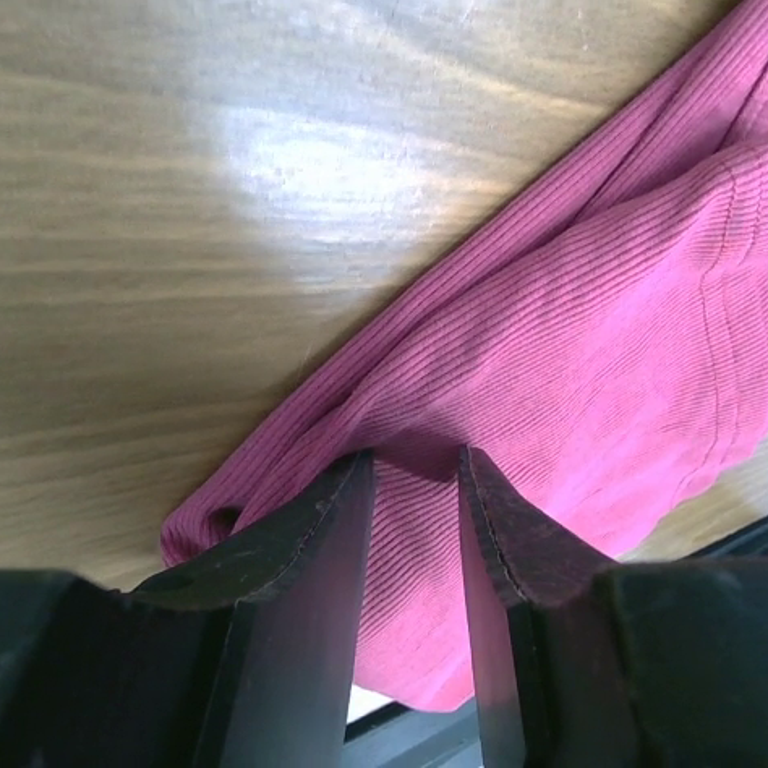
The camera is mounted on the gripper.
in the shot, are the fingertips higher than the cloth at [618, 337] No.
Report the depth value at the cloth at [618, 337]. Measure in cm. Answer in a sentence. Its depth is about 15.6 centimeters.
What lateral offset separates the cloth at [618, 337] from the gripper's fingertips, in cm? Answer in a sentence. It's 5.1 centimeters right.
